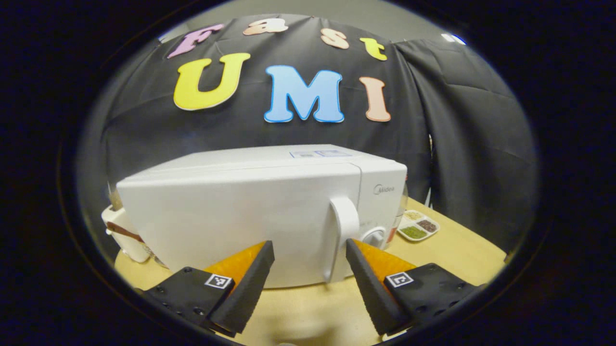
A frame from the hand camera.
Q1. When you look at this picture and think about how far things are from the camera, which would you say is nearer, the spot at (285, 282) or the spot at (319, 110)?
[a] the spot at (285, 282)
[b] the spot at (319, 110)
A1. [a]

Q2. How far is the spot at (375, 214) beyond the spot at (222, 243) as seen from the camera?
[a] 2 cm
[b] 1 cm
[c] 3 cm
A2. [c]

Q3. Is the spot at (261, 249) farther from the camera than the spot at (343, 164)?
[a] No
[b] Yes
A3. [a]

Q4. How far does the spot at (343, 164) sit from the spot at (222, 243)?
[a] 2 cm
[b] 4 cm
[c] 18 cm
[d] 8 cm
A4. [c]

